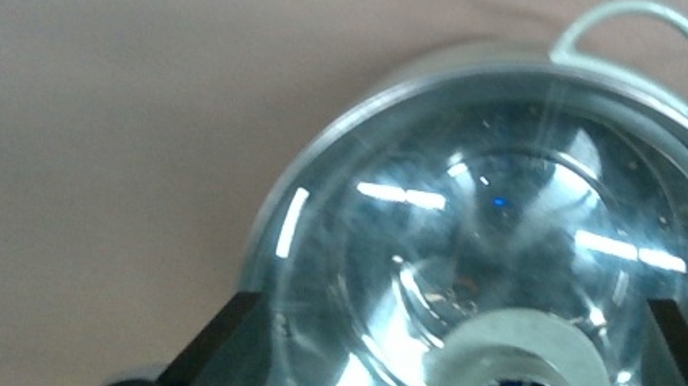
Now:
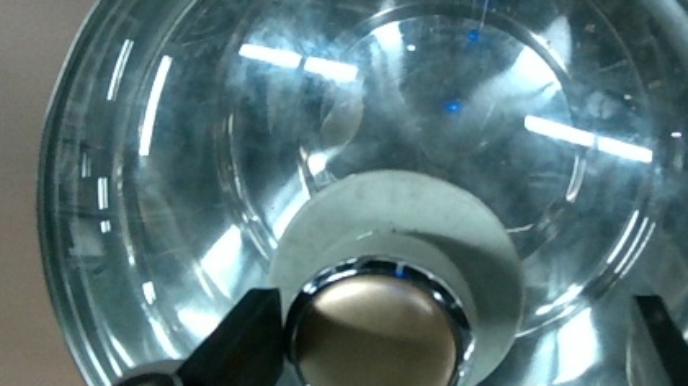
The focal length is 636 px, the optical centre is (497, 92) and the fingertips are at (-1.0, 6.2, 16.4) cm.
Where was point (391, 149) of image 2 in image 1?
[470, 262]
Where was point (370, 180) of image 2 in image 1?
[499, 317]
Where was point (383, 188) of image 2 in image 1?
[510, 322]
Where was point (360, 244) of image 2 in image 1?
[497, 367]
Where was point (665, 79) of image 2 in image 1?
out of view
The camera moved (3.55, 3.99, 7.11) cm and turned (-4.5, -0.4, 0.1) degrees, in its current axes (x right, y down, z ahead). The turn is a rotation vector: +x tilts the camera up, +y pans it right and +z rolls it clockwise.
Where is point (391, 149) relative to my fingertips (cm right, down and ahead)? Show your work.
Same point in image 1: (470, 262)
Lens distortion: small
Corrected for the turn = (470, 262) rotated by (4.5, 0.4, -0.1) degrees = (475, 209)
Shift in x = 475 - 391 = 84 px
Pixels from centre = 475 - 497 = -22 px
Depth = (focal length * move right - pixels from centre * move ahead) / shift = (636 * 3.55 - (-22) * 7.11) / 84 = (2257.8 - (-156.42)) / 84 = 2414.22 / 84 = 28.7 cm
Right of the camera = (x - centre x) * depth / focal length = (391 - 497) * 28.7 / 636 = -4.8 cm
Down from the camera = (y - centre y) * depth / focal length = (149 - 92) * 28.7 / 636 = 2.6 cm
From the fingertips = (right, down, depth) - fingertips = (-4.8, 2.6, 28.7) - (-1.0, 6.2, 16.4) = (-3.8, -3.6, 12.3) cm
Between the fingers? no
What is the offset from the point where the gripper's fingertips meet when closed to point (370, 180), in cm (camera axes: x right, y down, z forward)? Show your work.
Same point in image 1: (499, 317)
Lens distortion: small
Corrected for the turn = (499, 317) rotated by (4.5, 0.4, -0.1) degrees = (504, 262)
Shift in x = 504 - 370 = 134 px
Pixels from centre = 504 - 497 = 7 px
Depth = (focal length * move right - pixels from centre * move ahead) / shift = (636 * 3.55 - 7 * 7.11) / 134 = (2257.8 - 49.77) / 134 = 2208.03 / 134 = 16.5 cm
Right of the camera = (x - centre x) * depth / focal length = (370 - 497) * 16.5 / 636 = -3.3 cm
Down from the camera = (y - centre y) * depth / focal length = (180 - 92) * 16.5 / 636 = 2.3 cm
From the fingertips = (right, down, depth) - fingertips = (-3.3, 2.3, 16.5) - (-1.0, 6.2, 16.4) = (-2.3, -3.9, 0.1) cm
Between the fingers? no
